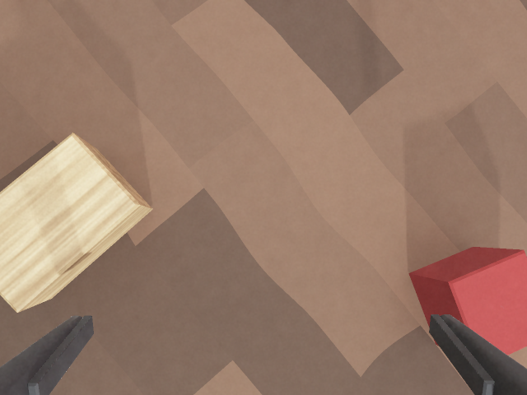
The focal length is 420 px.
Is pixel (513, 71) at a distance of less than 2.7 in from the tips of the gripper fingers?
No
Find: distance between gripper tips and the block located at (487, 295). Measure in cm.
7.7 cm
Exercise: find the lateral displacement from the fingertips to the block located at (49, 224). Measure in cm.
6.4 cm to the left
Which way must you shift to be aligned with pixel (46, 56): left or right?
Left
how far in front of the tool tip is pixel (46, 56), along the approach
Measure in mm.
54 mm
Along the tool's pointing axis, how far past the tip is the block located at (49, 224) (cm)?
1.0 cm
